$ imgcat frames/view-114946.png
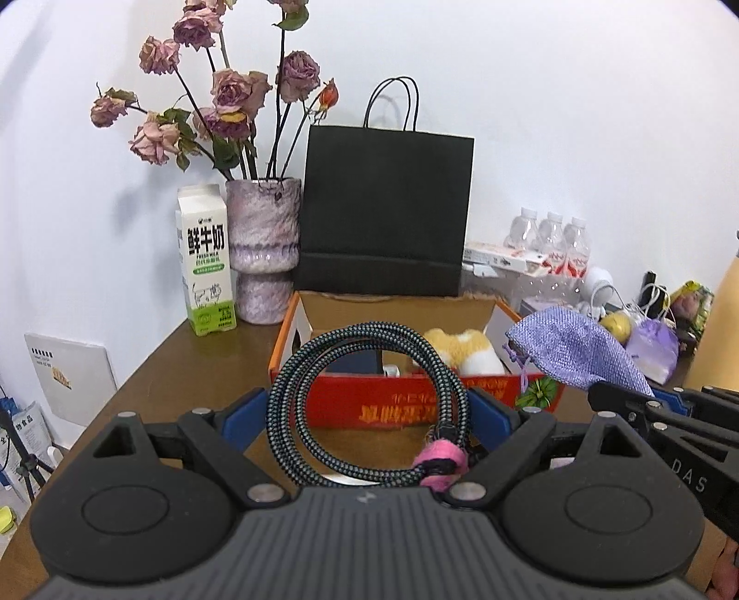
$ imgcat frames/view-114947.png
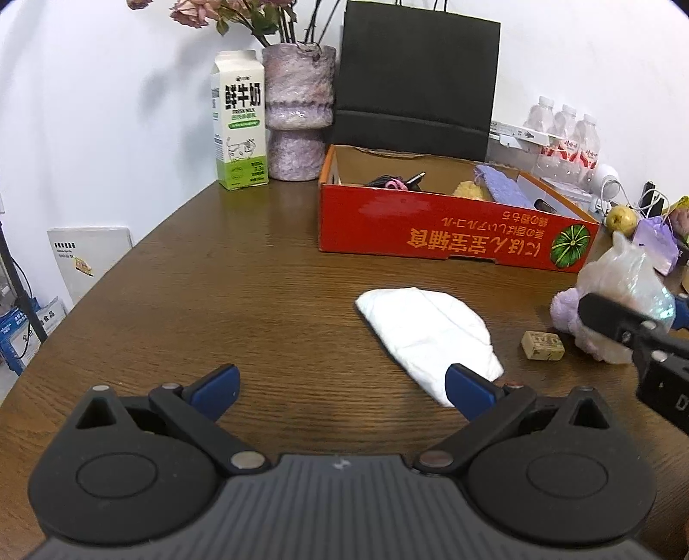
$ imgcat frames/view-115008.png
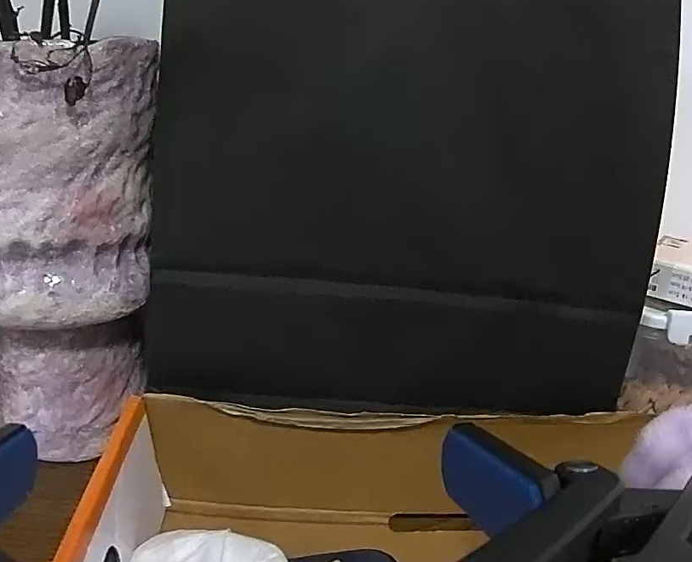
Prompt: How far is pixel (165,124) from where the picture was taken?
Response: Maybe 11 inches.

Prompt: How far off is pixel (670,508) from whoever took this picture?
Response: 4 inches from the camera.

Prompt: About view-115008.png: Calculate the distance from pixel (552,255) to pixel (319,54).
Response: Estimated: 6 inches.

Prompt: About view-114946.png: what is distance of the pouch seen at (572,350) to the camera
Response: Looks like 7 inches.

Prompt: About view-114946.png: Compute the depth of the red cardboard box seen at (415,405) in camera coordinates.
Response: Roughly 13 inches.

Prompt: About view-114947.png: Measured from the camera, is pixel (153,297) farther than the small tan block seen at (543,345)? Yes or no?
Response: yes

